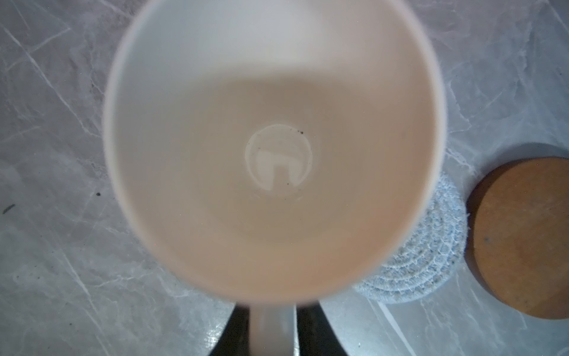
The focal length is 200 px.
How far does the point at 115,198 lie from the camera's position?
0.545 feet

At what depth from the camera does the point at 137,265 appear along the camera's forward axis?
6.48 inches

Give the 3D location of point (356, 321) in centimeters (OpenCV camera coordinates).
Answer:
(6.3, 10.9, 15.8)

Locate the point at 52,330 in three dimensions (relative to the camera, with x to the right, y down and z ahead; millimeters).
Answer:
(-188, 122, 166)

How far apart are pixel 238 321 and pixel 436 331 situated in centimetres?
17.9

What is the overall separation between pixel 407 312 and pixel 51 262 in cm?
29.4

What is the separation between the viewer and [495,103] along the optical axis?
157mm

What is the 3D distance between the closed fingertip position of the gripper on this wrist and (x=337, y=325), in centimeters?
10.2

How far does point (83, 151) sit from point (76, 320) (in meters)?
0.133

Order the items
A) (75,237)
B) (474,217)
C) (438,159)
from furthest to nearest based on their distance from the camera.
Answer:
1. (75,237)
2. (474,217)
3. (438,159)

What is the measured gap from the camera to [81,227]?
167 millimetres

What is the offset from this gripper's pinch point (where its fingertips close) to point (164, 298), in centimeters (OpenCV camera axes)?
(-9.2, 4.4, 6.9)

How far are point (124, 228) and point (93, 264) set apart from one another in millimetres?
38

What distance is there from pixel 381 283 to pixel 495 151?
13.2 cm

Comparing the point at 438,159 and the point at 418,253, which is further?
the point at 418,253

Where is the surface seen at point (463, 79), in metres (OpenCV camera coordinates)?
(0.148, -0.071, 0.158)

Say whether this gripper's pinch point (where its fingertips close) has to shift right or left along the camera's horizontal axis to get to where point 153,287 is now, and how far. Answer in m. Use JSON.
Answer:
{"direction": "left", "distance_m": 0.101}

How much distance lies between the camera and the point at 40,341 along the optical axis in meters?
0.167

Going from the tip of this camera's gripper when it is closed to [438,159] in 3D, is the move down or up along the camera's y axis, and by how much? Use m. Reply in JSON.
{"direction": "up", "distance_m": 0.054}

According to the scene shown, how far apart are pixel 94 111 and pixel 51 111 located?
0.038 meters

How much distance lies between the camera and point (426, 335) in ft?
0.513

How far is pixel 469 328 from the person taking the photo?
155 millimetres

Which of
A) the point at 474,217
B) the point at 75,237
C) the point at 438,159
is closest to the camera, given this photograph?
the point at 438,159

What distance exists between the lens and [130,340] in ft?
0.539

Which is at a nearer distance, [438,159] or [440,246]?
[438,159]

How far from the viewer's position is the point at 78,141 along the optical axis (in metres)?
0.168

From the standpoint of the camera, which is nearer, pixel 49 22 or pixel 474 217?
pixel 474 217
